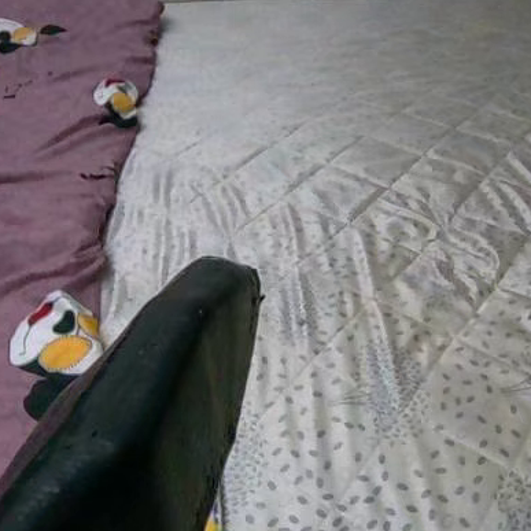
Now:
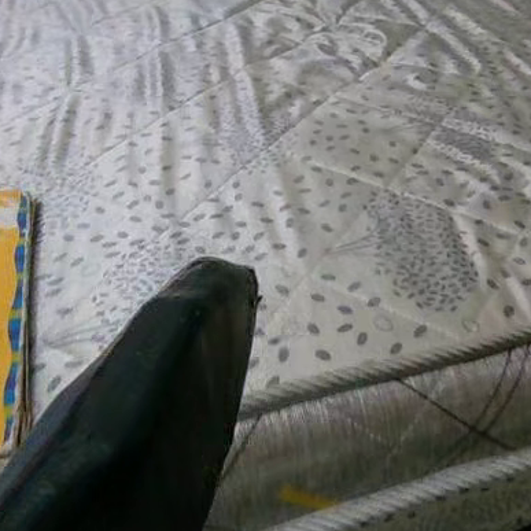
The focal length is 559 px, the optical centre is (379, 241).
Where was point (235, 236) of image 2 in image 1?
[386, 527]
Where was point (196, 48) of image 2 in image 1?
[330, 267]
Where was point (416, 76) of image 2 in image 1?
[529, 314]
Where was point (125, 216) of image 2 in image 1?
[293, 495]
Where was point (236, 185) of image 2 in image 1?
[382, 460]
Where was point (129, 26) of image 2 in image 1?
[269, 234]
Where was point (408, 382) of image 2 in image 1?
out of view
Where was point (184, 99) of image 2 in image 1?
[326, 339]
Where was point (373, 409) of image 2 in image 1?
out of view
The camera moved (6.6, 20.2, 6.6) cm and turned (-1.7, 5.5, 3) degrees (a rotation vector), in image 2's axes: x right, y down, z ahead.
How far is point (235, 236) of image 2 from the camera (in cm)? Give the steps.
Same point in image 1: (386, 527)
Lens distortion: small
Corrected for the turn = (386, 527) rotated by (1.7, -5.5, -3) degrees = (347, 508)
Parallax in y = 508 - 236 = 272 px
Pixels from centre = 508 - 241 = 267 px
Depth = (focal length * move down - pixels from centre * move ahead) / parallax = (559 * 20.2 - 267 * 6.6) / 272 = (11291.8 - 1762.2) / 272 = 9529.6 / 272 = 35.0 cm
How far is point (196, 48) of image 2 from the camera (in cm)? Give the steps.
Same point in image 1: (330, 267)
Lens distortion: small
Corrected for the turn = (330, 267) rotated by (1.7, -5.5, -3) degrees = (276, 255)
Parallax in y = 255 - 48 = 207 px
Pixels from centre = 255 - 241 = 14 px
Depth = (focal length * move down - pixels from centre * move ahead) / parallax = (559 * 20.2 - 14 * 6.6) / 207 = (11291.8 - 92.4) / 207 = 11199.4 / 207 = 54.1 cm
